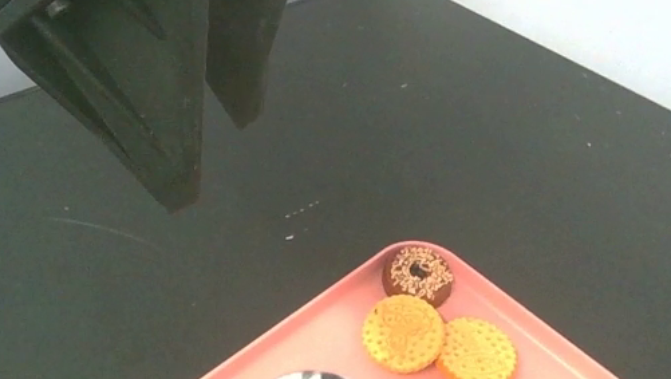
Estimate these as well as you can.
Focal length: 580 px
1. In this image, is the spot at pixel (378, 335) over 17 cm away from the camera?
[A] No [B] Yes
B
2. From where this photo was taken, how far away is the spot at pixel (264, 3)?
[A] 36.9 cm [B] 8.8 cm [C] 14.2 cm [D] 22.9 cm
D
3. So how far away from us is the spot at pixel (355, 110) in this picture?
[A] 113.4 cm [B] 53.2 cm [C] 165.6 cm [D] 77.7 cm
B
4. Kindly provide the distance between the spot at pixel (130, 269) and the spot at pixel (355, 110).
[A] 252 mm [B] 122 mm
A
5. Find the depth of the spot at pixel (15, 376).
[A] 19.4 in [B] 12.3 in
B
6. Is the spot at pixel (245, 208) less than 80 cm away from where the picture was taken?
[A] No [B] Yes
B
